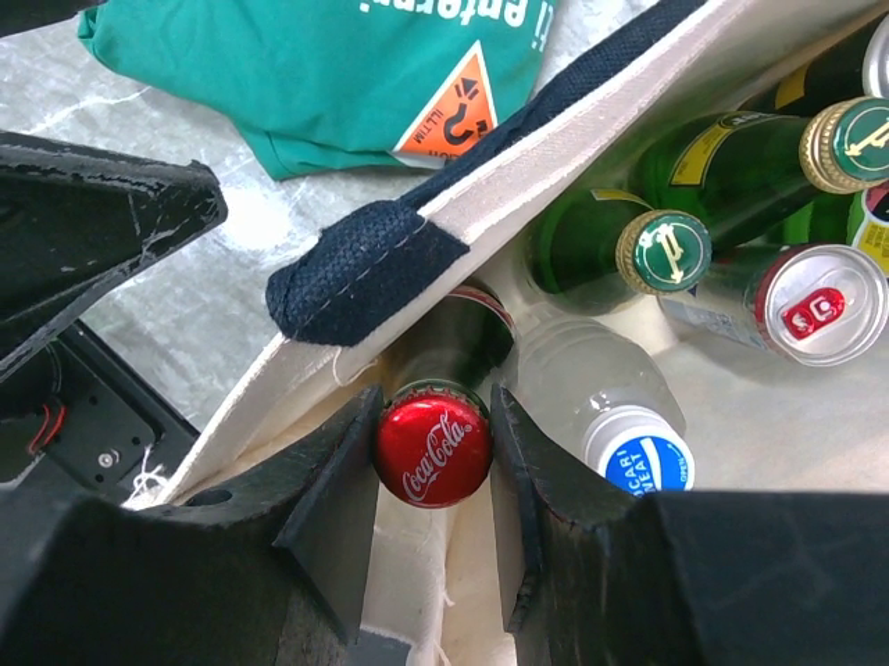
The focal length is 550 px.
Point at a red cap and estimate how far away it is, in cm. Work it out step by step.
Location: (434, 454)
Edge pixels: (377, 445), (491, 445)
Apparent span = 491 - 377 = 114 px
Real span: about 2.1 cm
Depth = focal length * real span / apparent span = 550 * 2.1 / 114 = 10.1 cm
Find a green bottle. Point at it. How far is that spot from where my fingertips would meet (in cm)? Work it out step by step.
Where the fingertips would meet: pixel (435, 397), depth: about 14.9 cm
Green bottle: pixel (742, 169), depth: about 21.7 cm
Ahead = object depth - fingertip depth = 21.7 - 14.9 = 6.8 cm
Right of the fingertips: about 12.0 cm
Down from the fingertips: about -8.2 cm
Total distance = sqrt(ahead^2 + right^2 + down^2) = sqrt(6.8^2 + 12.0^2 + (-8.2)^2) = 16.0 cm
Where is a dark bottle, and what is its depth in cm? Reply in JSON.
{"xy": [850, 70], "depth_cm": 21.5}
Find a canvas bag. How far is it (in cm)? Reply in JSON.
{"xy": [692, 56], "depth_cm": 11.3}
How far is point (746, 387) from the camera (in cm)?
28.7
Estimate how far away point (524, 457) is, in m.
0.094
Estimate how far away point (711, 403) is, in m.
0.294
